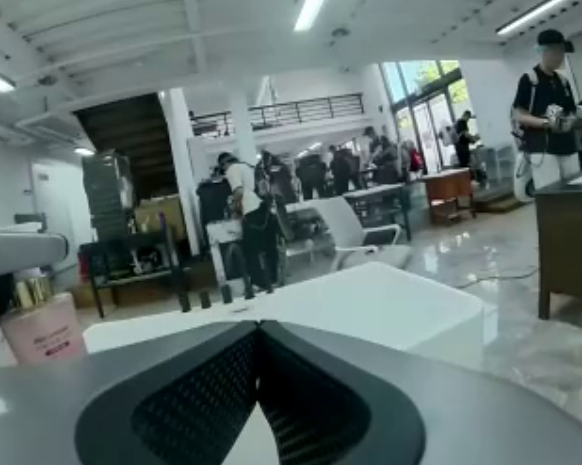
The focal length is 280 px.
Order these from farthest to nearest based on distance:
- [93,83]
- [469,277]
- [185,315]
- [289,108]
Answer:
[289,108] > [93,83] > [469,277] > [185,315]

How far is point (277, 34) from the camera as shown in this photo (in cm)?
281.9

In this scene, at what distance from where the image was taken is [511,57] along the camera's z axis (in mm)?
3724

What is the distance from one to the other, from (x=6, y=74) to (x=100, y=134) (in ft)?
5.842

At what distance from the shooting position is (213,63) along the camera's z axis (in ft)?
9.843

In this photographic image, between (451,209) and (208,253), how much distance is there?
136.37 inches

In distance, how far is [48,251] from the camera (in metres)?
0.179

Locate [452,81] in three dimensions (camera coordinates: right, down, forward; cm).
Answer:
(297.1, -257.7, 432.6)

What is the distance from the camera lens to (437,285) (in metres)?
1.026

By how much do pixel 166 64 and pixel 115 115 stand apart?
4.082 feet

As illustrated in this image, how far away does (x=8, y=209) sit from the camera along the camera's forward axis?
3028 mm

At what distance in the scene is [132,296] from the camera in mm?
3145

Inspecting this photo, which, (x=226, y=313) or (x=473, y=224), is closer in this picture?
(x=226, y=313)

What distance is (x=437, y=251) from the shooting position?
9.843ft

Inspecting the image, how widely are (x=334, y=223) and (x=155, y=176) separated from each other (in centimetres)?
340.7

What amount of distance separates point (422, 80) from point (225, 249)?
4632mm

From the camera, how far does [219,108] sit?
475.4cm

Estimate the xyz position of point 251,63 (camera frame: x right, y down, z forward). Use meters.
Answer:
(-0.471, -2.119, 3.139)

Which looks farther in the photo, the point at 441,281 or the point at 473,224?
the point at 473,224

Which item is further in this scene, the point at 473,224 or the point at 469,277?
the point at 473,224

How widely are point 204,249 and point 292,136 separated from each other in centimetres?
276.5

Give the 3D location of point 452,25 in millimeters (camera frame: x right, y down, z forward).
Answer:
(2397, -2822, 3136)

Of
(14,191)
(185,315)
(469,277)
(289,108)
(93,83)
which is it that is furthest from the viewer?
(289,108)
